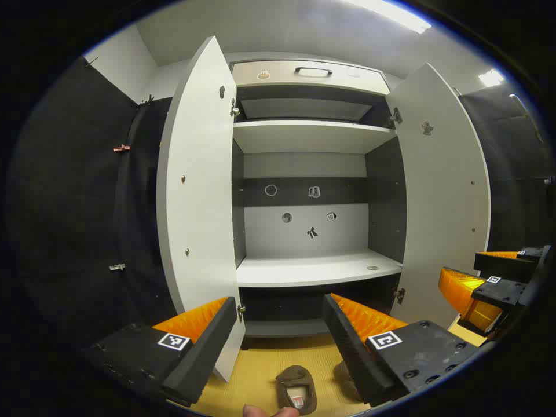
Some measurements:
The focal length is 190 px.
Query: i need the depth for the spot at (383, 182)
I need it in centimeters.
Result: 58 centimeters.
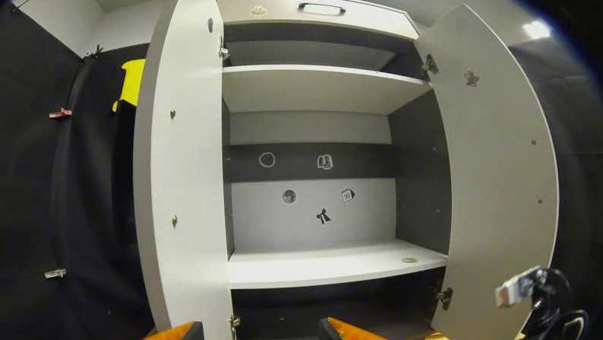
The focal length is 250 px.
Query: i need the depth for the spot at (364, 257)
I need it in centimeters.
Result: 52 centimeters.
